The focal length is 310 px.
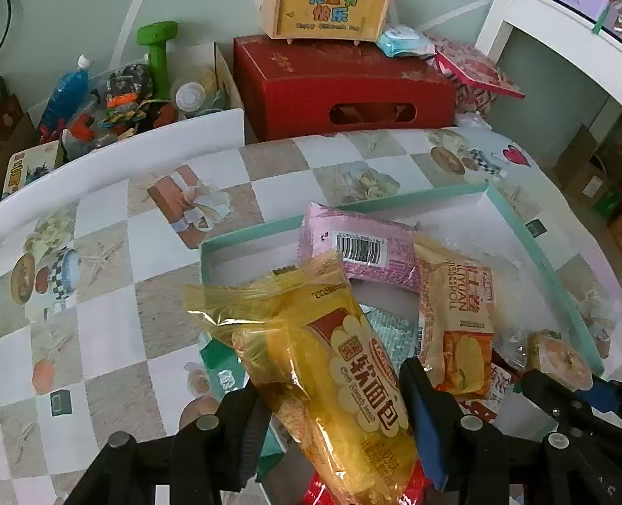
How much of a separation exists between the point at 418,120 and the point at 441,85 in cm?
7.7

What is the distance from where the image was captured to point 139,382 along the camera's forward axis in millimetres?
180

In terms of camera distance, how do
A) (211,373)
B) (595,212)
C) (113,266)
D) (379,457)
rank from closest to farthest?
(379,457)
(211,373)
(113,266)
(595,212)

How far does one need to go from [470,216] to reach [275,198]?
0.20m

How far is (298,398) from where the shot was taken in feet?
0.26

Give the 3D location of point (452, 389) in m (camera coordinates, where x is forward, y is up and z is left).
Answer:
(0.134, -0.069, -0.072)

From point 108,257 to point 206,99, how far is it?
24.9cm

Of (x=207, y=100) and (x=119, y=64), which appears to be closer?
(x=207, y=100)

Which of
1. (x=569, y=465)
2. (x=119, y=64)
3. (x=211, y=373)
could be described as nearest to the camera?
(x=569, y=465)

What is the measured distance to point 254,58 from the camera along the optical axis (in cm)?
39.0

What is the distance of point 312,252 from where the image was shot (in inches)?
8.07

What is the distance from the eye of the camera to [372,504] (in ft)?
0.24

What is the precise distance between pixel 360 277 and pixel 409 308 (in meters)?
0.05

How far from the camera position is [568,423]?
93 mm

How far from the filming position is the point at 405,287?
0.734 feet

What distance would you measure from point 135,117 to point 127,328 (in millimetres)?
344

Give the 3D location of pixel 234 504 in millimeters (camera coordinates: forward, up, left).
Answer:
(140, -155, 52)

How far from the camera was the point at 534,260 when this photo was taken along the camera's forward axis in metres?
0.24

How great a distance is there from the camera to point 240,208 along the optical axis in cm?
26.7

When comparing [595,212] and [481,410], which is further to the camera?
[595,212]

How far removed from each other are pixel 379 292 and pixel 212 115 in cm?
24.9

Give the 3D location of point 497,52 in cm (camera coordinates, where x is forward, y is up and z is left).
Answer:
(51.9, 49.7, -42.2)

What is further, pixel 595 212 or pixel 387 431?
pixel 595 212
